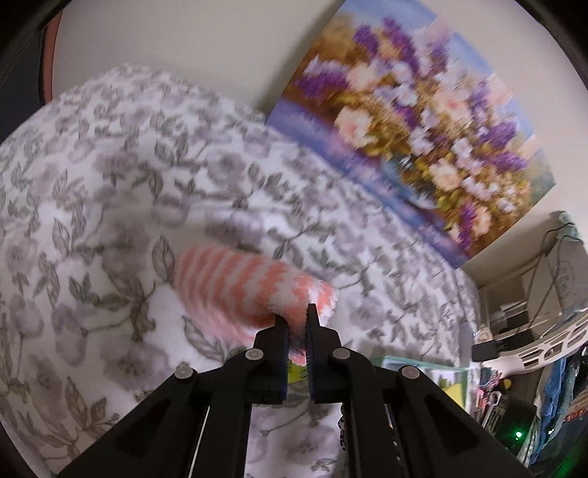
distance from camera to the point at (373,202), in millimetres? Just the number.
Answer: 430
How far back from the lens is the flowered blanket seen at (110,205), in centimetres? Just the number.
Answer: 19.9
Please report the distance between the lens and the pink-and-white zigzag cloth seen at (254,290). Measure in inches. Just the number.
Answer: 4.9
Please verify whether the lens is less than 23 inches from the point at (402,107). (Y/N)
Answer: Y
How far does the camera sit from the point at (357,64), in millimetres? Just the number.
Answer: 274
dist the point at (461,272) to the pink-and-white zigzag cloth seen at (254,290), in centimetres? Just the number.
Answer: 64.5
